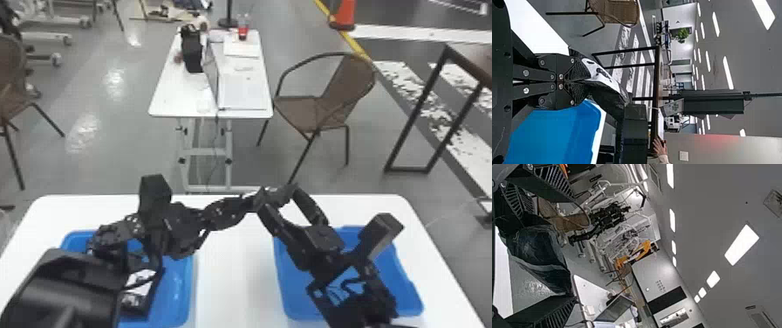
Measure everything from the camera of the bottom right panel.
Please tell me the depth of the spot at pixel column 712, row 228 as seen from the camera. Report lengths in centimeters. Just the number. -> 360
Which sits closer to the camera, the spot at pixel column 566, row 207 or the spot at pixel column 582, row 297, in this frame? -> spot at pixel column 582, row 297
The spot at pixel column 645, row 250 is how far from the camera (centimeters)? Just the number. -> 647
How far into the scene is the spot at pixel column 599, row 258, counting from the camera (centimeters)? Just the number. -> 466
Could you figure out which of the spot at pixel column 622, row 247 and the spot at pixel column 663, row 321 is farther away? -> spot at pixel column 663, row 321
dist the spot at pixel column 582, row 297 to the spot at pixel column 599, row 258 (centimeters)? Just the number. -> 363
